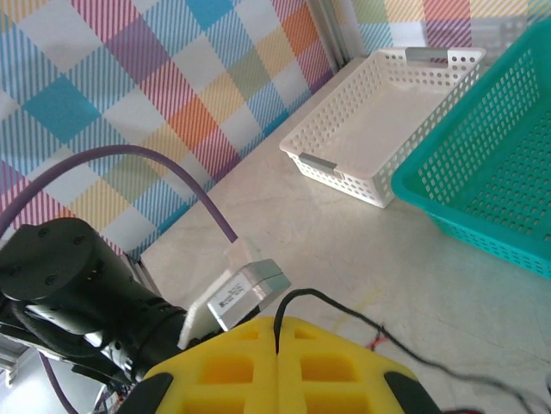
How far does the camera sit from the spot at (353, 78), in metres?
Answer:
around 0.637 m
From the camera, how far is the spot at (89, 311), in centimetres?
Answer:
around 21.0 cm
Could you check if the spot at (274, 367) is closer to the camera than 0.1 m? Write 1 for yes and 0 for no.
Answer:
1
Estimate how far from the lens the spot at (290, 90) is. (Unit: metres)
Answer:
around 0.859 m
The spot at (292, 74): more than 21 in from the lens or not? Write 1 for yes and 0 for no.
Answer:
1
